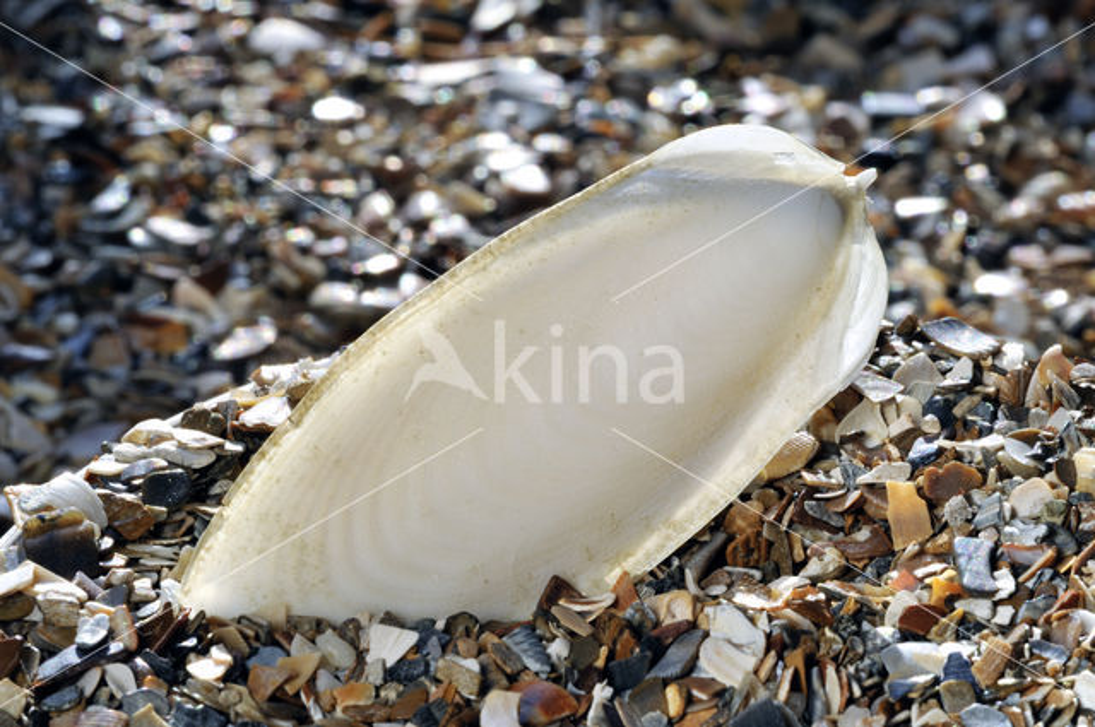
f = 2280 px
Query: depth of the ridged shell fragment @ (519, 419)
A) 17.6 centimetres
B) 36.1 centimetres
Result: A) 17.6 centimetres
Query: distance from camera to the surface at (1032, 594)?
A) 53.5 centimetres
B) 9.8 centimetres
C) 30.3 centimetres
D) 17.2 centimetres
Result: D) 17.2 centimetres
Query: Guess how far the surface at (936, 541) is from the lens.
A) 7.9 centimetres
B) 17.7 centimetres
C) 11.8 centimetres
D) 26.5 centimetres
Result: B) 17.7 centimetres
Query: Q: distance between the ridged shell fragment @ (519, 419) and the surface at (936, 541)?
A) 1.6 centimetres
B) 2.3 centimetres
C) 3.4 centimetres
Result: C) 3.4 centimetres
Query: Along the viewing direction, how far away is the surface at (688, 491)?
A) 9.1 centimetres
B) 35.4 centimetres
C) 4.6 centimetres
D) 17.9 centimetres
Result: D) 17.9 centimetres
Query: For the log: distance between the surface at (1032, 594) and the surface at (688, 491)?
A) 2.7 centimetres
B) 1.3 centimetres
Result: A) 2.7 centimetres
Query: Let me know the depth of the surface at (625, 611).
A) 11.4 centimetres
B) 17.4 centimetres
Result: B) 17.4 centimetres
